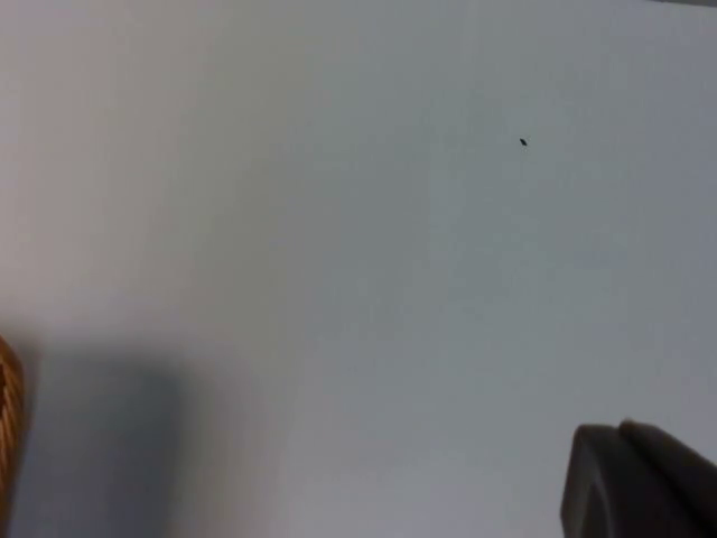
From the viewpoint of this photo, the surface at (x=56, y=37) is 45.7 centimeters away.
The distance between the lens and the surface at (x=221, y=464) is 40.6 centimeters.
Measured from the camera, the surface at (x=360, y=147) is 45.8 centimeters away.
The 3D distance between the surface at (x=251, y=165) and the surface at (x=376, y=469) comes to 21.0 centimeters.
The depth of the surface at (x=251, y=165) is 44.9 centimeters.
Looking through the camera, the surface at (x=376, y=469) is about 41.3 centimeters away.
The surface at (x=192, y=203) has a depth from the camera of 44.0 centimeters.
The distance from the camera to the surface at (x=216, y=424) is 41.1 centimeters.
